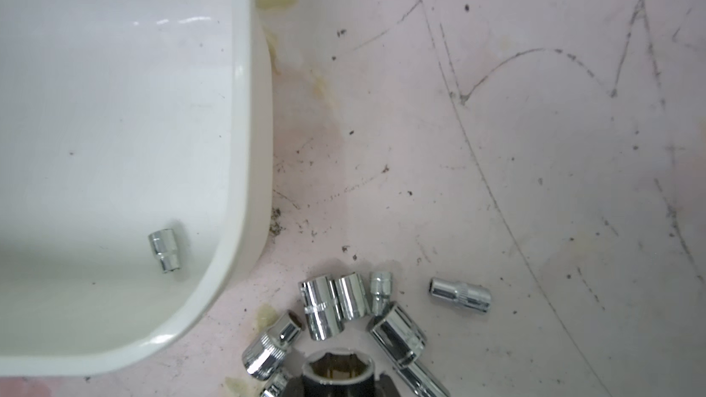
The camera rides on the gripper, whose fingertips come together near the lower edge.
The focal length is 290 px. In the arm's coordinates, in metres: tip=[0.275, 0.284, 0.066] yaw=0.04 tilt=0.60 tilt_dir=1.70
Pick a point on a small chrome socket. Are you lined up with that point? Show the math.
Small chrome socket: pixel (468, 295)
Where the gripper would land if lowered straight down: (337, 392)
Gap right in the image ≈ 0.057 m
Gap up in the image ≈ 0.028 m
Image right, in the arm's axes = (cos(yaw), sin(yaw)) = (cos(0.04), sin(0.04)) = (0.999, 0.040)
Image up, in the arm's axes = (-sin(yaw), cos(yaw)) = (-0.040, 0.999)
Move = gap right × image right + gap up × image up = 0.057 × (0.999, 0.040) + 0.028 × (-0.040, 0.999) = (0.056, 0.030) m
Target = tip + move = (0.275, 0.284) + (0.056, 0.030) = (0.331, 0.314) m
Length of the move = √(0.056² + 0.030²) = 0.064 m
Lined up (within 0.02 m)? 0.064 ≥ 0.02, so no
